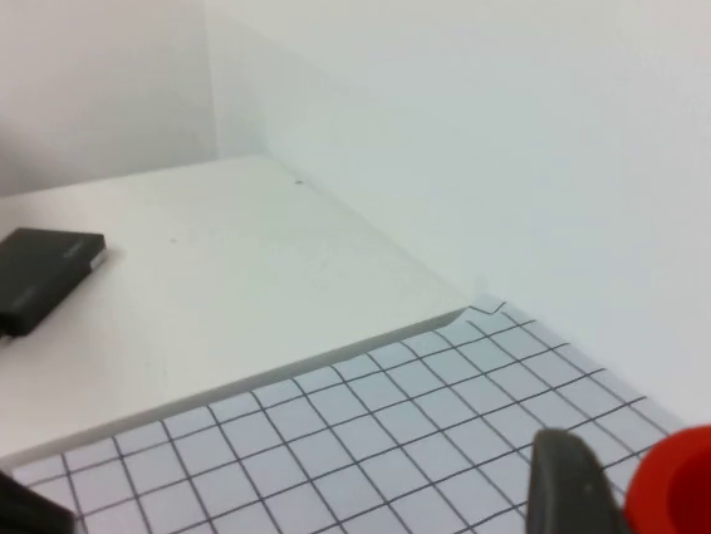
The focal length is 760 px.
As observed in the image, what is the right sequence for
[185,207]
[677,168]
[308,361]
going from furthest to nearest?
[185,207] > [308,361] > [677,168]

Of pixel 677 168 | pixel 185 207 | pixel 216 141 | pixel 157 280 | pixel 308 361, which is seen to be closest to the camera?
pixel 677 168

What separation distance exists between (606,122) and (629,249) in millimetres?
102

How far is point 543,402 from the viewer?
63.5cm

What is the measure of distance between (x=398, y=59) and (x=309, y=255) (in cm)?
24.2

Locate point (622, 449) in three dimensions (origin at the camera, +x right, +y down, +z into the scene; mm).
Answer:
(207, 141, 588)

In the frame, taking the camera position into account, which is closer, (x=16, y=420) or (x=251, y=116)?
(x=16, y=420)

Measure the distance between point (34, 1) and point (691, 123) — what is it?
87.2cm

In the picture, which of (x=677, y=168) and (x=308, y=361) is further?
(x=308, y=361)

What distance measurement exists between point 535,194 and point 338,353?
9.30 inches

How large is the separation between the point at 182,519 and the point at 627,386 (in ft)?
1.26

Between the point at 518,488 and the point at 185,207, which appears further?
the point at 185,207

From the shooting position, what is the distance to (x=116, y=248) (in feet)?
2.97

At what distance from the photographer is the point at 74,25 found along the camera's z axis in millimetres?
1075

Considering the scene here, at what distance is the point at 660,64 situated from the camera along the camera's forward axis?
0.54m

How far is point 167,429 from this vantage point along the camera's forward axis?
611mm

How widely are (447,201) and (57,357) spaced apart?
1.365ft

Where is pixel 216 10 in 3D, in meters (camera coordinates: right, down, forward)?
(-0.210, -0.388, 1.162)

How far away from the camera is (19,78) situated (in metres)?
1.06

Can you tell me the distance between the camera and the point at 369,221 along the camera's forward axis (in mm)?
952

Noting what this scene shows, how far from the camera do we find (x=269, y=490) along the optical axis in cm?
55.2

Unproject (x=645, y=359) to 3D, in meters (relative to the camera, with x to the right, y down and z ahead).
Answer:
(0.237, 0.077, 0.623)

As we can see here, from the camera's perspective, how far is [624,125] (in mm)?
578
